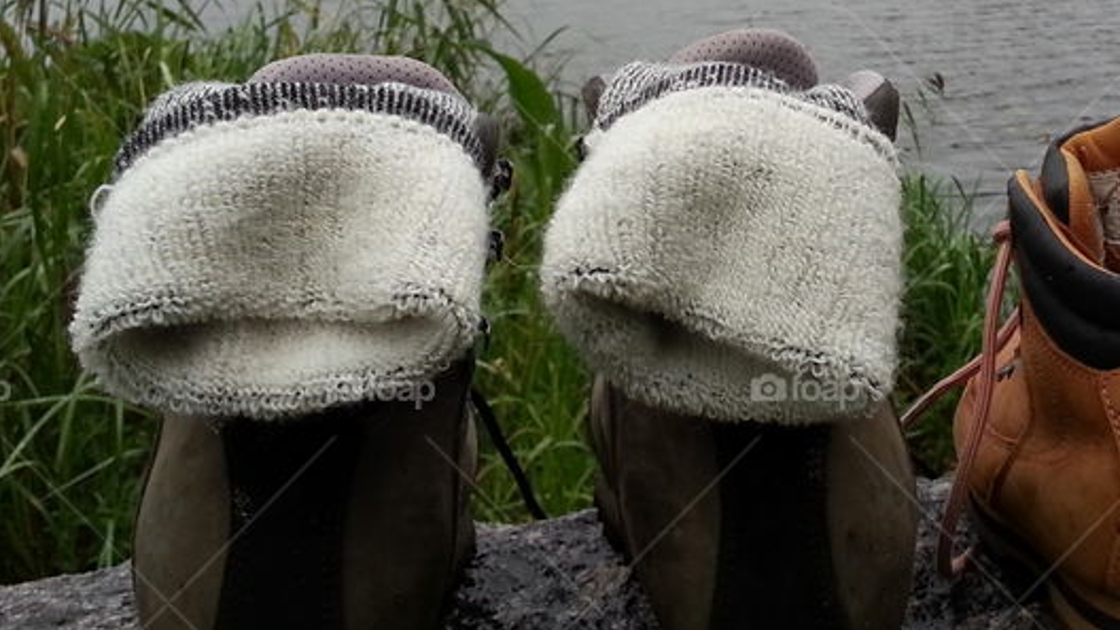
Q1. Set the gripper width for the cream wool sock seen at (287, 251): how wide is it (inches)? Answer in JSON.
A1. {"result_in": 4.2}

